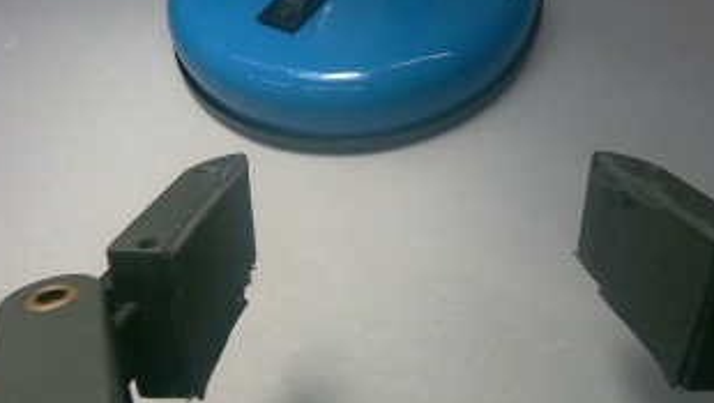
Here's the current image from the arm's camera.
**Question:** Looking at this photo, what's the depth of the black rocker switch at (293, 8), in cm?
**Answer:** 16.4 cm.

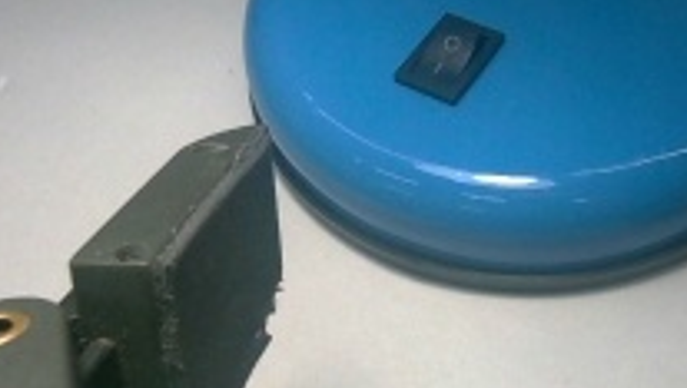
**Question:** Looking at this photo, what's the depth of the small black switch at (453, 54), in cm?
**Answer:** 14.8 cm.

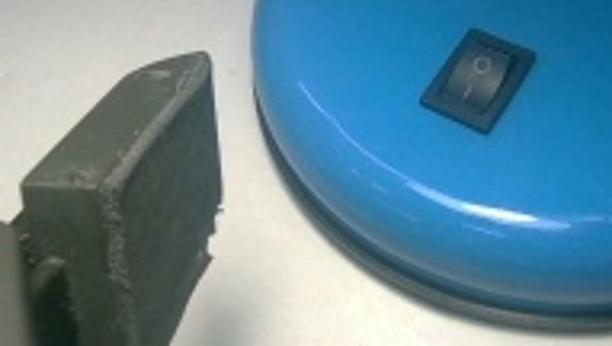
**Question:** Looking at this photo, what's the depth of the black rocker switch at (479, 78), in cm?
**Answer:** 13.2 cm.

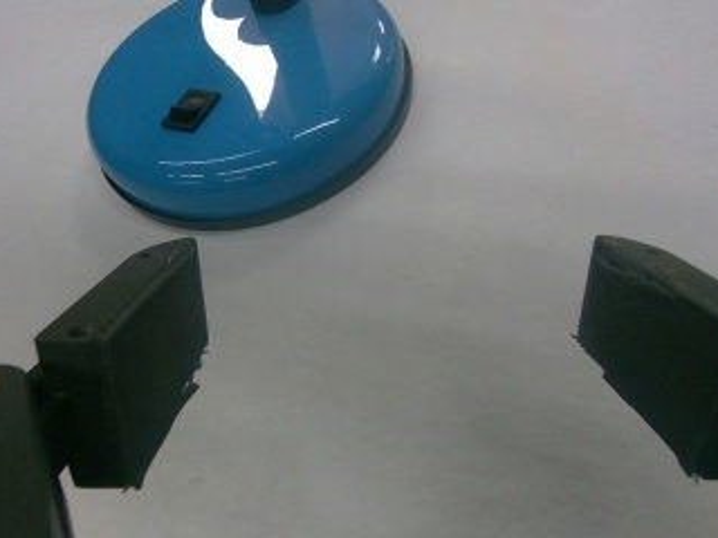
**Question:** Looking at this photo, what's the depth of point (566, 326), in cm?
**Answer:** 14.6 cm.

